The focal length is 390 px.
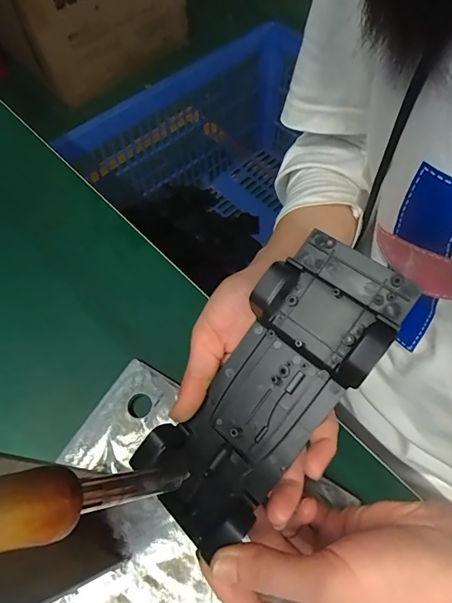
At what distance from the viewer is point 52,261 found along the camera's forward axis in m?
0.444

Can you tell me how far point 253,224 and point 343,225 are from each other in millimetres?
1027

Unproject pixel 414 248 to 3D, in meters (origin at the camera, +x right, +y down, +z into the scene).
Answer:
(0.117, -0.033, 0.241)

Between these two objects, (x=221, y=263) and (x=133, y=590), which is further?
(x=221, y=263)

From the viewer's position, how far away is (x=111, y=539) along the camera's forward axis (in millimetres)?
256

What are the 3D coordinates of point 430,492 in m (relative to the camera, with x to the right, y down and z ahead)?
(0.200, 0.187, 0.381)

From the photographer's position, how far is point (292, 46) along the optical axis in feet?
4.072

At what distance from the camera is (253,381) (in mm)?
237

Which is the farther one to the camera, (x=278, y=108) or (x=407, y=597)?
(x=278, y=108)

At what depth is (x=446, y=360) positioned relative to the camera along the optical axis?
292 millimetres

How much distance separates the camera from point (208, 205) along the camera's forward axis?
1.315 metres

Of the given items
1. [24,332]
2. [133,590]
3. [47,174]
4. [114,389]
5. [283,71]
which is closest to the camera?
[133,590]

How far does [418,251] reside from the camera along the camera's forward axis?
23.9 centimetres

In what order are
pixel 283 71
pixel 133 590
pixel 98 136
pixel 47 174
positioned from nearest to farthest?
pixel 133 590 → pixel 47 174 → pixel 98 136 → pixel 283 71

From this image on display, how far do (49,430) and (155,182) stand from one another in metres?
0.899

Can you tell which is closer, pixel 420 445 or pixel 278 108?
pixel 420 445

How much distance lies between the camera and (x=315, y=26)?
24.3 centimetres

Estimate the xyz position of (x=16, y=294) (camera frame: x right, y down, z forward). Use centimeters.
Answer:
(-23.2, -0.8, 42.9)

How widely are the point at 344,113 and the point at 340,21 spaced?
62 millimetres

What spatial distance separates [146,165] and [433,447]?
1005mm

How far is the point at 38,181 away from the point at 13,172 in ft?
0.078

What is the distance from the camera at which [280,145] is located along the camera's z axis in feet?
4.749

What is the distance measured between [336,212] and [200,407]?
6.71 inches
